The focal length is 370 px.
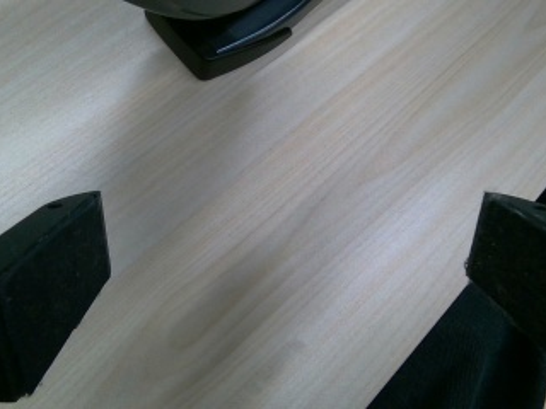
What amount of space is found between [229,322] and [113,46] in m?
0.13

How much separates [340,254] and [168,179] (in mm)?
81

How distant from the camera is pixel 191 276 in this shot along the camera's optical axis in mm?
148

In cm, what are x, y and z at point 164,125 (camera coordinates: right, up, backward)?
(-4.7, 3.4, -15.8)

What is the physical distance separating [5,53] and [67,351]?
123mm

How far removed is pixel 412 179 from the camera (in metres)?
0.18

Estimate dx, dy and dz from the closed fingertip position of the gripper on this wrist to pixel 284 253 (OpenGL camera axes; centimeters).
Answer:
(-0.2, -1.9, -4.6)

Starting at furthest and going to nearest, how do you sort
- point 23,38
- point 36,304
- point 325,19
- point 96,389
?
1. point 325,19
2. point 23,38
3. point 96,389
4. point 36,304

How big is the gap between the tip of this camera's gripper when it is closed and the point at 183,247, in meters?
0.06

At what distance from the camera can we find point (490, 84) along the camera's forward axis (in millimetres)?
201

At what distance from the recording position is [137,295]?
14.2 centimetres

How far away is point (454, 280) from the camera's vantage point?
173mm

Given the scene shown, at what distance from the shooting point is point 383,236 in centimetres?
16.9

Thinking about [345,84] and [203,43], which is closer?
[203,43]

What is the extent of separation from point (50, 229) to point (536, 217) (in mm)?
97

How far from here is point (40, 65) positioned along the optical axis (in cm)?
15.2

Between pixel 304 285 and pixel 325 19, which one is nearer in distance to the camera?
pixel 304 285

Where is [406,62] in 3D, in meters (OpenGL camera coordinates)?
(0.069, 0.073, -0.192)

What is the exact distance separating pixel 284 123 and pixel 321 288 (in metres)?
0.08

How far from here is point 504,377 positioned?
168 mm

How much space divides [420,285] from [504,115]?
0.11 meters

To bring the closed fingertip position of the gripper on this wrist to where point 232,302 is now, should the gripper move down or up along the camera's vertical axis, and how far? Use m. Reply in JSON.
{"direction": "down", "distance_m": 0.038}

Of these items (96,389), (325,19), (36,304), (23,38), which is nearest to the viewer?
(36,304)

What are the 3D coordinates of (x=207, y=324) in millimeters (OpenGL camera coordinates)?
(-26, -47, -145)

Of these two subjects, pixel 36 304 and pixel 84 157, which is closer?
pixel 36 304

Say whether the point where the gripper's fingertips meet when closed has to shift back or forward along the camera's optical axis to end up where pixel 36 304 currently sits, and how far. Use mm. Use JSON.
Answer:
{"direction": "back", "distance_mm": 49}

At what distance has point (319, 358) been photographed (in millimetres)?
152
